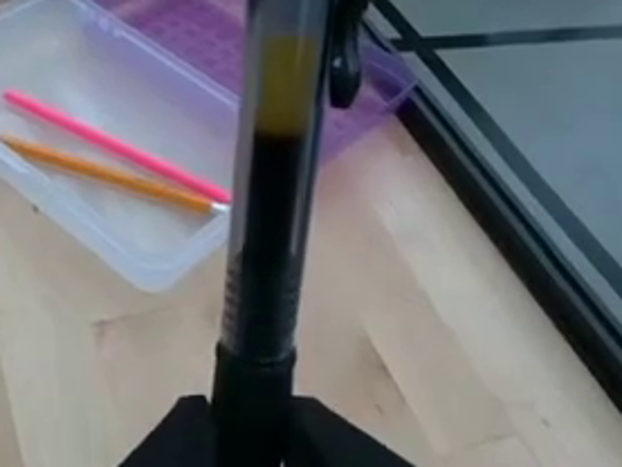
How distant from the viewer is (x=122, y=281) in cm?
37.1

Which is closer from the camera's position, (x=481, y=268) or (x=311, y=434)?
(x=311, y=434)

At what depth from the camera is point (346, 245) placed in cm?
43.5

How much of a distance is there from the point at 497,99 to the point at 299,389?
6.600ft

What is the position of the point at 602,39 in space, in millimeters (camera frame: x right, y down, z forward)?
(935, -629, 2672)

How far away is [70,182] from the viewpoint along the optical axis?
15.94 inches

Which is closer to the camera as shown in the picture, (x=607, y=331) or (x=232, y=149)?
(x=607, y=331)

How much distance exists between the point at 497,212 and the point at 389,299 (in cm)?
9.9

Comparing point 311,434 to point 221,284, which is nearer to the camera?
point 311,434

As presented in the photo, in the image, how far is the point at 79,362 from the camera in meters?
0.330

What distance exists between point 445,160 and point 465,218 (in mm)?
45

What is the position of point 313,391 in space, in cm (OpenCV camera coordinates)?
(0.0, 7.8, 35.8)

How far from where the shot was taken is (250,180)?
0.278 feet

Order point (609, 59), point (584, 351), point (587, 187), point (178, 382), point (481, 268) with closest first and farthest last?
point (178, 382)
point (584, 351)
point (481, 268)
point (587, 187)
point (609, 59)

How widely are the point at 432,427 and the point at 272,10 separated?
12.42 inches

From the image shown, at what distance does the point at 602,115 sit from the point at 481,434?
2.142m

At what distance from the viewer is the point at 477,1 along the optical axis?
2638 millimetres

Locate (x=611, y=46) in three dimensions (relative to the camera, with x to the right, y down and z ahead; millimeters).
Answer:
(955, -600, 2648)

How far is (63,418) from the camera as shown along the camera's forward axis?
1.009 feet

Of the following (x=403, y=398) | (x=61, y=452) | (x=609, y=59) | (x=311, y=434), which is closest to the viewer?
(x=311, y=434)

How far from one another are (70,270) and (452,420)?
0.207m

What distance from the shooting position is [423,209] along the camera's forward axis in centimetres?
47.5

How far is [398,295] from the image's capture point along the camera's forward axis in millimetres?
419
